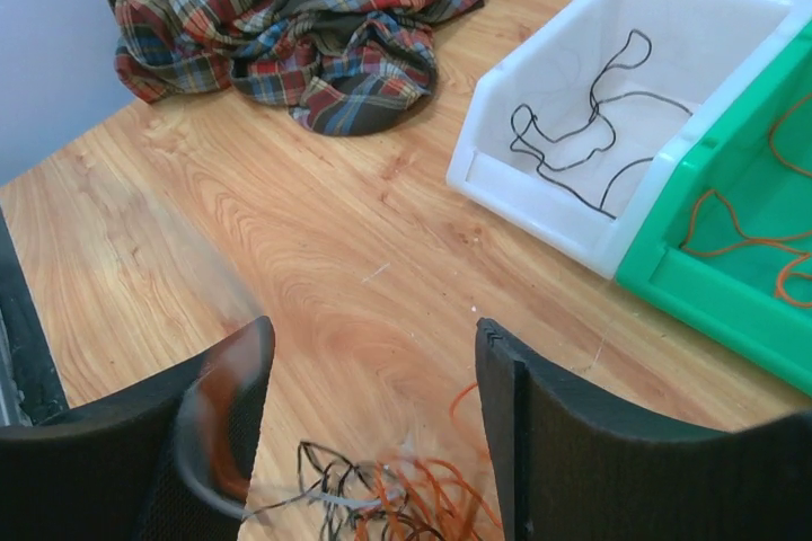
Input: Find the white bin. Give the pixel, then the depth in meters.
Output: <530, 207>, 0.276 m
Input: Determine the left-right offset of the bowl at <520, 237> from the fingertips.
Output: not in view
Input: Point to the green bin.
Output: <733, 310>
